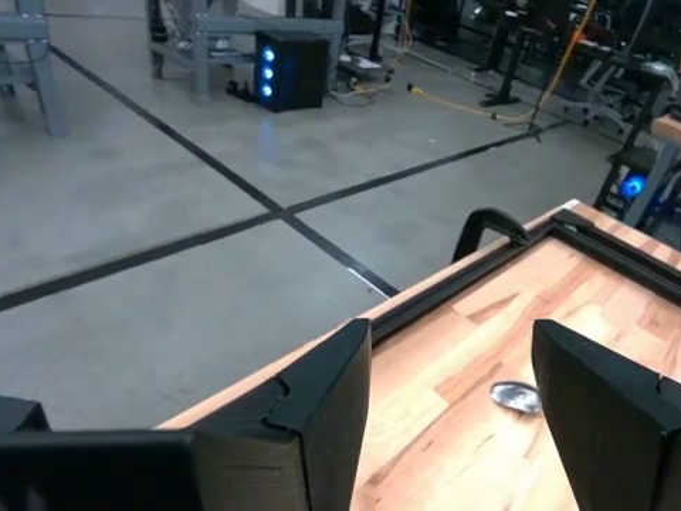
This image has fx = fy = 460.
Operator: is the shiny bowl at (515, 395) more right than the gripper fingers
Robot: Yes.
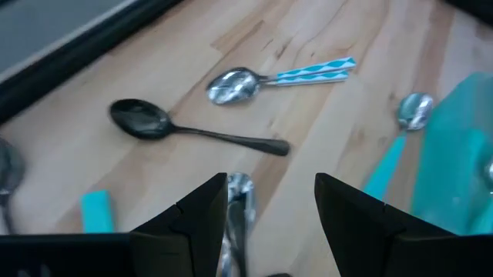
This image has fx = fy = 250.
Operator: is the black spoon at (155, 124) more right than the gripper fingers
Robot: No.
